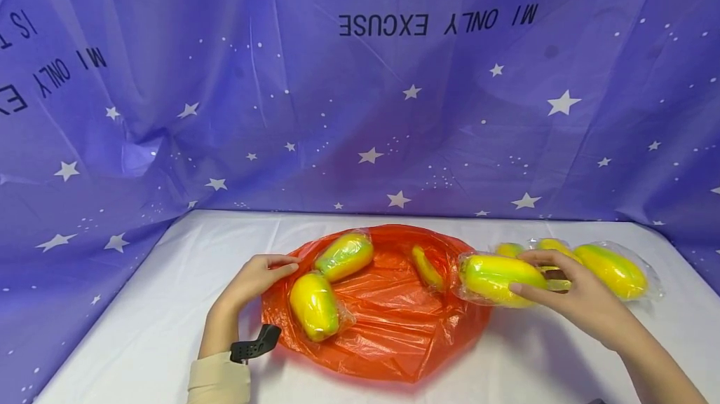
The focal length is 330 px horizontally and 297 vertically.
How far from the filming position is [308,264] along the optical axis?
555 mm

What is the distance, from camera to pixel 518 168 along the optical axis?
0.600 meters

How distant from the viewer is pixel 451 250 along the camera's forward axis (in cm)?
52.3

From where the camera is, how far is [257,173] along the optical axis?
642mm

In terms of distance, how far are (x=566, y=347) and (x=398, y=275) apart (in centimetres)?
26.5

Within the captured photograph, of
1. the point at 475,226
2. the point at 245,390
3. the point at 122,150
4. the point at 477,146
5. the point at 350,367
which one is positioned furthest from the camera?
the point at 475,226

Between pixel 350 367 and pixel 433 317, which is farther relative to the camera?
pixel 433 317

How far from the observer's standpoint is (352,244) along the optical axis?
557mm

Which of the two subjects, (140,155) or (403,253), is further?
(403,253)

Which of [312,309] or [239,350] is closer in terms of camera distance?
[239,350]

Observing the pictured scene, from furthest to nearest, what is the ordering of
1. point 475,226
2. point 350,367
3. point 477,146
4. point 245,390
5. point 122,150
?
point 475,226
point 477,146
point 122,150
point 350,367
point 245,390

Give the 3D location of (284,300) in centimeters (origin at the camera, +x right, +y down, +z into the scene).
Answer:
(-11.3, 16.4, 49.2)

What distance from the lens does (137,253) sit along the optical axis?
1.986ft

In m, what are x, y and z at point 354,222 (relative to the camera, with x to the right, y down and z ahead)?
(-0.012, 0.049, 0.718)

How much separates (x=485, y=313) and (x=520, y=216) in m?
0.294

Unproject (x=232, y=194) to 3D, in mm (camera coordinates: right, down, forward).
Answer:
(-277, -17, 705)

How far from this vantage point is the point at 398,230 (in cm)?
58.8

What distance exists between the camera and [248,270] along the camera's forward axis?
1.569 feet

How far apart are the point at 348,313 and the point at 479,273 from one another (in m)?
0.192

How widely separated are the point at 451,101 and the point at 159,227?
2.118 feet

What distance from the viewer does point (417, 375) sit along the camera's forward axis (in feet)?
1.364

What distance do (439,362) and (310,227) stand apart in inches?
15.03

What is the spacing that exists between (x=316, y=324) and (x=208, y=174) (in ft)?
1.342
